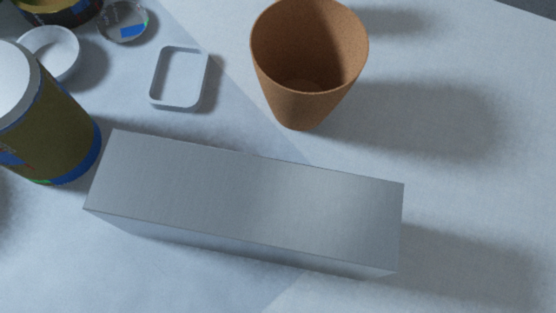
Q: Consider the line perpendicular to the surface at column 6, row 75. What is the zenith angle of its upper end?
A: ~0 degrees
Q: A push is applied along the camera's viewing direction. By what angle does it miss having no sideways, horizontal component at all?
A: ~21 degrees
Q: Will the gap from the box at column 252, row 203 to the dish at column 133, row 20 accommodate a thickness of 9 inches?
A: No
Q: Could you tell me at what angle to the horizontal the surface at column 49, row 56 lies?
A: ~0 degrees
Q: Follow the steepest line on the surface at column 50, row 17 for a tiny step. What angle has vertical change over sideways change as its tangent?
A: ~90 degrees
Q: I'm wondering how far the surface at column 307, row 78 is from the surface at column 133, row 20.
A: ~7 inches
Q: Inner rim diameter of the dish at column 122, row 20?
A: ~2 inches
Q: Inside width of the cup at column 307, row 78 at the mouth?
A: ~3 inches
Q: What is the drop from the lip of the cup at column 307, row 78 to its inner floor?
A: ~4 inches
